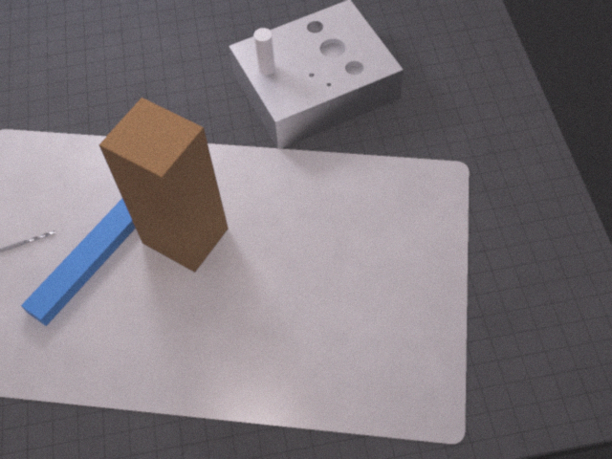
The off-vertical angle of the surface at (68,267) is 90 deg.
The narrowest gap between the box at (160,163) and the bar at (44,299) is 0.019 metres.
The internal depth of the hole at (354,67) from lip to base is 0.010 metres.
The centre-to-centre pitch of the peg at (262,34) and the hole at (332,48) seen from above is 0.099 metres.
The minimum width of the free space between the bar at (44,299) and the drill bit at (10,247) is 0.048 metres.
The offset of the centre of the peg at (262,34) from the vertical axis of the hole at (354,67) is 0.121 metres.
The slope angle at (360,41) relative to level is 0 deg.
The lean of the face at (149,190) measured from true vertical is 0 deg.
